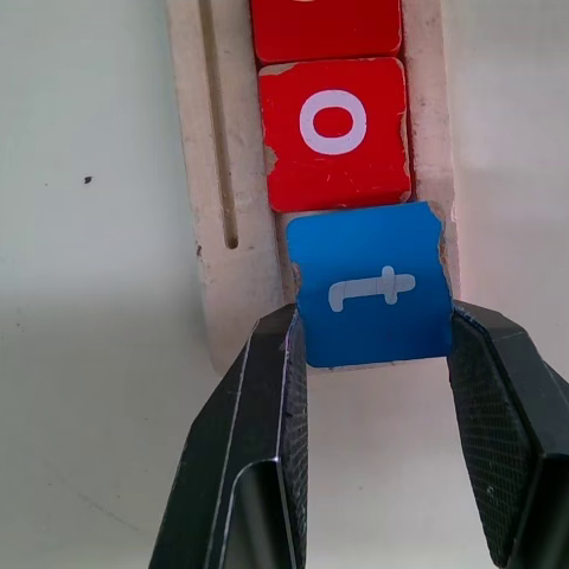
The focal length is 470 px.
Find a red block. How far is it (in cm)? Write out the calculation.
Location: (333, 115)
Edges: (265, 139), (406, 129)
Size in the image = √((406 − 265)² + (139 − 129)²) = 141 px
Actual size ≈ 3.0 cm
Depth = focal length × actual size / size in the image = 470 × 3.0 / 141 = 10.0 cm
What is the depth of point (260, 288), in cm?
10.4
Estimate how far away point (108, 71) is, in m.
0.104
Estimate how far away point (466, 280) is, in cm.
10.8
